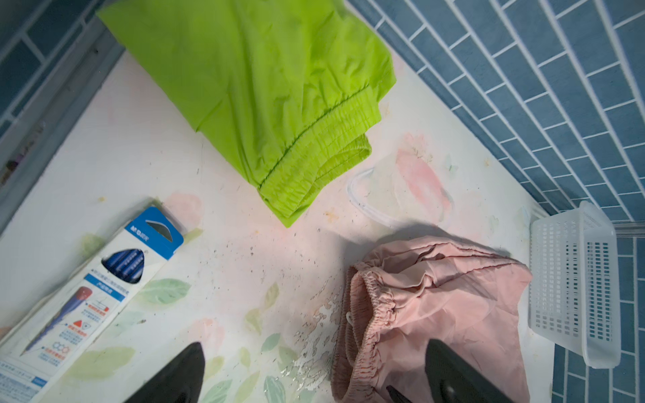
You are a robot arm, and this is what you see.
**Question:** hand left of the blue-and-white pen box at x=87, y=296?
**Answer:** No.

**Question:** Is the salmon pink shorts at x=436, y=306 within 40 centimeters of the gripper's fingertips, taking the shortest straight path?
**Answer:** Yes.

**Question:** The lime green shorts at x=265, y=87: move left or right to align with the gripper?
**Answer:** right

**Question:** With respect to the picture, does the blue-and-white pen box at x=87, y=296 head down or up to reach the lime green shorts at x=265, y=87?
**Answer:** up

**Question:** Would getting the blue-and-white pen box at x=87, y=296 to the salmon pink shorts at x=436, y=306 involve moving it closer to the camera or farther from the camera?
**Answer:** farther

